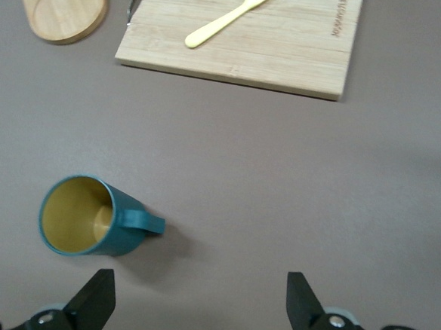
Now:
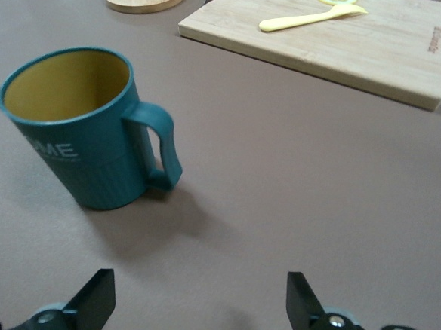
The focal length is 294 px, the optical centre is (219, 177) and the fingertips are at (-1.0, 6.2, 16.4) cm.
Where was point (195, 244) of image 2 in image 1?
[191, 261]
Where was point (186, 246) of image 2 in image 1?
[184, 265]
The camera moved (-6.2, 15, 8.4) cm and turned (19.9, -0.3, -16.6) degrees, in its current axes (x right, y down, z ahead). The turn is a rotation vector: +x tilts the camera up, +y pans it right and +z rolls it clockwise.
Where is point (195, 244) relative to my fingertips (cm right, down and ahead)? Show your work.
In image 1: (191, 261)
Lens distortion: small
Without the rotation = (191, 261) rotated by (-19.9, 0.3, 16.6) degrees = (144, 373)
Shift in y = 373 − 244 = 129 px
Pixels from centre = 373 − 177 = 196 px
Depth = (focal length × move down − pixels from centre × move ahead) / shift = (294 × 15 − 196 × 8.4) / 129 = (4410 − 1646.4) / 129 = 2763.6 / 129 = 21.4 cm
Right of the camera = (x − centre x) × depth / focal length = (195 − 219) × 21.4 / 294 = -1.7 cm
Down from the camera = (y − centre y) × depth / focal length = (244 − 177) × 21.4 / 294 = 4.9 cm
Offset = (right, down, depth) − fingertips = (-1.7, 4.9, 21.4) − (-1.0, 6.2, 16.4) = (-0.7, -1.3, 5.0) cm
Between the fingers? no
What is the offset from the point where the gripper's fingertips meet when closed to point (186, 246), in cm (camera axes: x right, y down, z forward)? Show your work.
In image 1: (184, 265)
Lens distortion: small
Without the rotation = (184, 265) rotated by (-19.9, 0.3, 16.6) degrees = (135, 376)
Shift in y = 376 − 246 = 130 px
Pixels from centre = 376 − 177 = 199 px
Depth = (focal length × move down − pixels from centre × move ahead) / shift = (294 × 15 − 199 × 8.4) / 130 = (4410 − 1671.6) / 130 = 2738.4 / 130 = 21.1 cm
Right of the camera = (x − centre x) × depth / focal length = (186 − 219) × 21.1 / 294 = -2.4 cm
Down from the camera = (y − centre y) × depth / focal length = (246 − 177) × 21.1 / 294 = 5.0 cm
Offset = (right, down, depth) − fingertips = (-2.4, 5.0, 21.1) − (-1.0, 6.2, 16.4) = (-1.4, -1.2, 4.7) cm
Between the fingers? no
